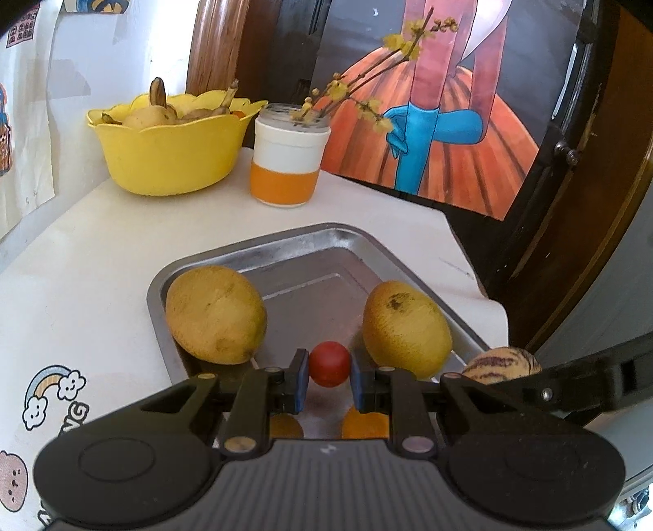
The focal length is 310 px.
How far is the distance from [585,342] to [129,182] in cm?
91.4

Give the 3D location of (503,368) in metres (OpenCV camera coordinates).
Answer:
(0.084, 0.041, 0.124)

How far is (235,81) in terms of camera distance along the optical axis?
275 millimetres

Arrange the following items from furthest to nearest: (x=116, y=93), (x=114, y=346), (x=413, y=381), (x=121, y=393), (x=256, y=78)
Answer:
(x=256, y=78) → (x=116, y=93) → (x=114, y=346) → (x=121, y=393) → (x=413, y=381)

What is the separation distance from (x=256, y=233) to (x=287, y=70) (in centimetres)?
45.4

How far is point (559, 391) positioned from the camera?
3.24 inches

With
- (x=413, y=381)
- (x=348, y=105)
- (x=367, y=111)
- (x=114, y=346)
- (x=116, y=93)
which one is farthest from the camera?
(x=348, y=105)

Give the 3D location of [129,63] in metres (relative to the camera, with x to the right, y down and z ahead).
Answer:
(-0.274, -0.302, 0.264)

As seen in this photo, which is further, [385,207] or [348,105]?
[348,105]

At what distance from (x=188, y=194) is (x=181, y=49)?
0.827 ft

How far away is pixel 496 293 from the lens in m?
0.93

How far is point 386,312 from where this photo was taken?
0.17 meters

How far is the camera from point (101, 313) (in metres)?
0.17

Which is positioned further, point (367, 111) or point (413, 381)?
point (367, 111)

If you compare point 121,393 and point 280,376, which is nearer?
point 280,376

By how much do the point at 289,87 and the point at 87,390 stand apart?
63.0 centimetres

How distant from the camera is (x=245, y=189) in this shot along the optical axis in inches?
13.63

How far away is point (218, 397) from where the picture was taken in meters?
0.09

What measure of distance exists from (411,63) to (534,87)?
1.085 feet

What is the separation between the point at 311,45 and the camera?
47.8 centimetres

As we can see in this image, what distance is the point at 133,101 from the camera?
0.986ft

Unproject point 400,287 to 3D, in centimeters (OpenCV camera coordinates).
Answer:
(4.6, 0.3, 18.9)

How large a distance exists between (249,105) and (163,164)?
0.504 ft
